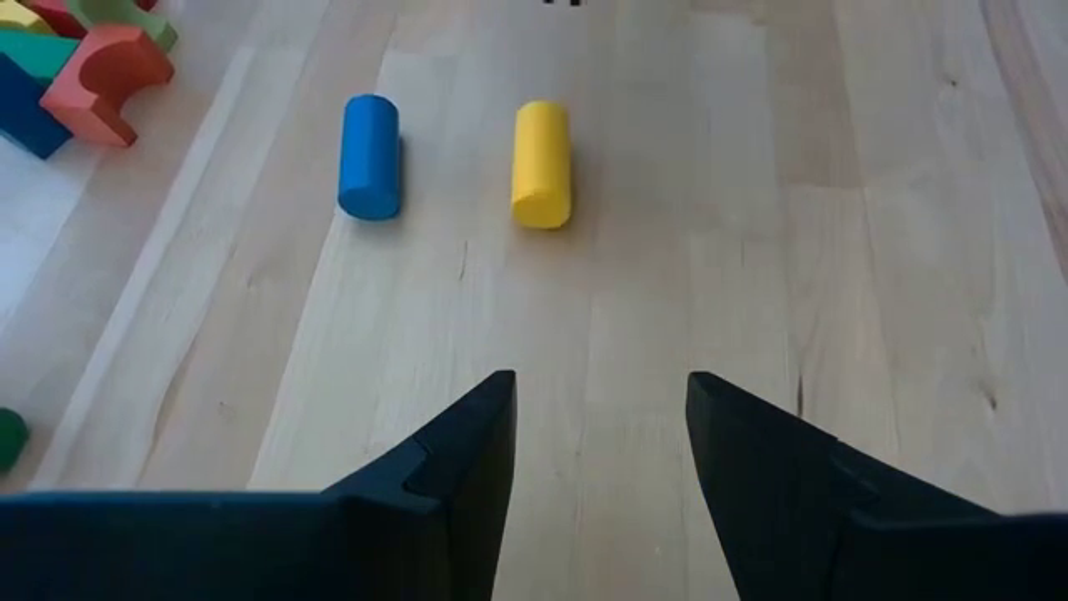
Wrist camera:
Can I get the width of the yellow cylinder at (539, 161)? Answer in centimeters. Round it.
3
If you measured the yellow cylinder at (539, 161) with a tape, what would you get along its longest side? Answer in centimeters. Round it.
7
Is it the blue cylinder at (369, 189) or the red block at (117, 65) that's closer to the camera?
blue cylinder
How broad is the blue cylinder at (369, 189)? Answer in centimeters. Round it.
3
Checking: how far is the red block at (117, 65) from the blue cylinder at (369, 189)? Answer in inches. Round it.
7
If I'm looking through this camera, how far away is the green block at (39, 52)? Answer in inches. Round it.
12
